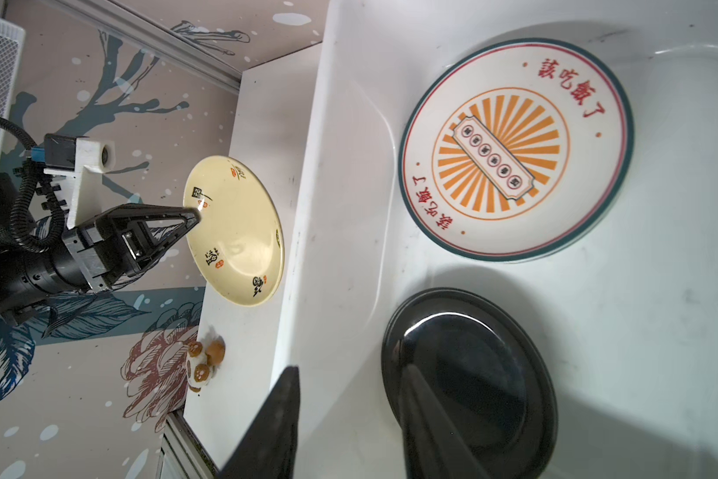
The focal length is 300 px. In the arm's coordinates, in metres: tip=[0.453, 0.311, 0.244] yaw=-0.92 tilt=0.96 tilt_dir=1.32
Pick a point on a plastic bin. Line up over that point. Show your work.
Plastic bin: pixel (340, 181)
Where the gripper would land: (508, 321)
Offset right in the picture ~ -0.099 m
Offset up in the picture ~ 0.112 m
Picture right, in the arm's axes = (cos(yaw), sin(yaw)) = (cos(-0.92), sin(-0.92)) = (0.606, -0.796)
Picture up, in the arm's axes = (-sin(yaw), cos(yaw)) = (0.796, 0.606)
Move = offset right * picture right + offset up * picture up = -0.099 * (0.606, -0.796) + 0.112 * (0.796, 0.606) = (0.029, 0.147) m
Target = tip + move = (0.453, 0.311) + (0.029, 0.147) = (0.482, 0.458) m
Length of the move = sqrt(0.029**2 + 0.147**2) = 0.150 m
Lined up before the move (within 0.02 m)? 0.150 >= 0.02, so no
